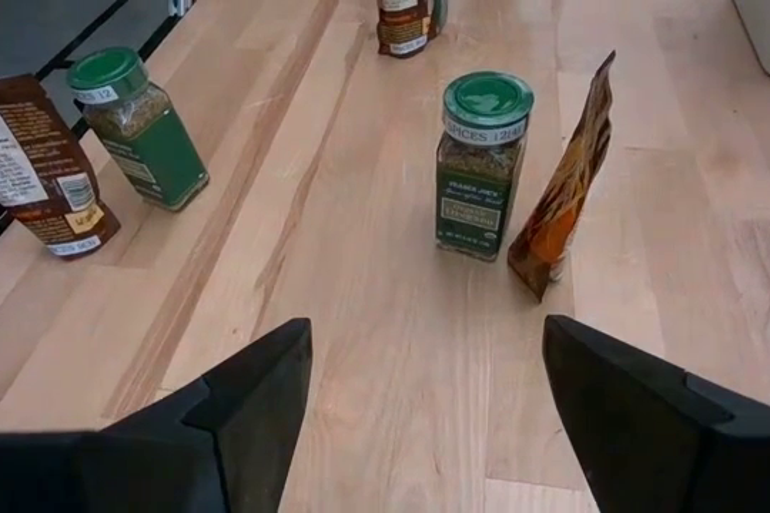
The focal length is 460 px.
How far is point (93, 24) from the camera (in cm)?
231.0
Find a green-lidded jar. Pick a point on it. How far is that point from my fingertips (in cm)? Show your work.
Where the fingertips would meet: pixel (426, 337), depth ~ 10.9 cm
Green-lidded jar: pixel (484, 163), depth ~ 23.4 cm
Forward = object depth - fingertip depth = 23.4 - 10.9 = 12.5 cm
Right of the fingertips ~ 4.1 cm
Down from the fingertips ~ -6.7 cm
Straight-line distance = sqrt(forward**2 + right**2 + down**2) = sqrt(12.5**2 + 4.1**2 + (-6.7)**2) = 14.8 cm
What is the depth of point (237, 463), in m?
0.066
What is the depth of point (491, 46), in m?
0.444
